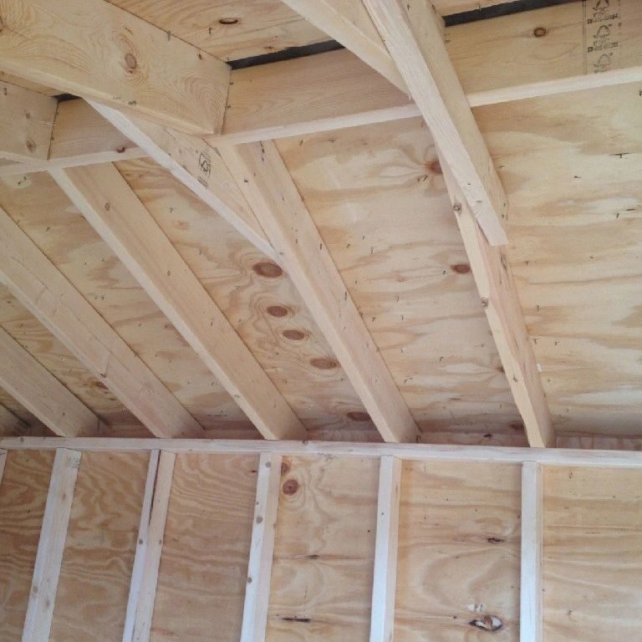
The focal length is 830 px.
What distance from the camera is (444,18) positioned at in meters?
1.67

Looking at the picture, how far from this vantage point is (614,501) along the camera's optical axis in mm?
2463

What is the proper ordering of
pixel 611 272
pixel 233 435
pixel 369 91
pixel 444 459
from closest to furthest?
pixel 369 91
pixel 611 272
pixel 444 459
pixel 233 435

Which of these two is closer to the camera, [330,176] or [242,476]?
[330,176]

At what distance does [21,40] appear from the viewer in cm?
155

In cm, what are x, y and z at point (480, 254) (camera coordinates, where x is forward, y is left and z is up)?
(192, -37, 15)

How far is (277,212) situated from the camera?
6.75 ft

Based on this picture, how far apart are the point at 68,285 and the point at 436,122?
1655mm

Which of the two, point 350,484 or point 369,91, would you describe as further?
point 350,484

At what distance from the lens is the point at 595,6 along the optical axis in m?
1.55

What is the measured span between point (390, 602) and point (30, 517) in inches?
64.6

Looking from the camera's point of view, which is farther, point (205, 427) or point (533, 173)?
point (205, 427)

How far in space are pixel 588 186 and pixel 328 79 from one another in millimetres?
653

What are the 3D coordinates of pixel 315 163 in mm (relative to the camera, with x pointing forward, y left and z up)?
(2113, 14, 402)

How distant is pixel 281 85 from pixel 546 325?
40.1 inches

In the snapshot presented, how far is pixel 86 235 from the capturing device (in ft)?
8.64

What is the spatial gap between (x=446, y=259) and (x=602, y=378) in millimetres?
600

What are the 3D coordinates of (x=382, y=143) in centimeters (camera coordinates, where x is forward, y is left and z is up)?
(202, -15, 43)

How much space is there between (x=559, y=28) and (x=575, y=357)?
42.8 inches

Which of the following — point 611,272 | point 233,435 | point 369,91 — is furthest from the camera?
point 233,435

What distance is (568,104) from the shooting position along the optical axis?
1.78m

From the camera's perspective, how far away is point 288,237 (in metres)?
2.12

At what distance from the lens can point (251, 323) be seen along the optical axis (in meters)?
2.70
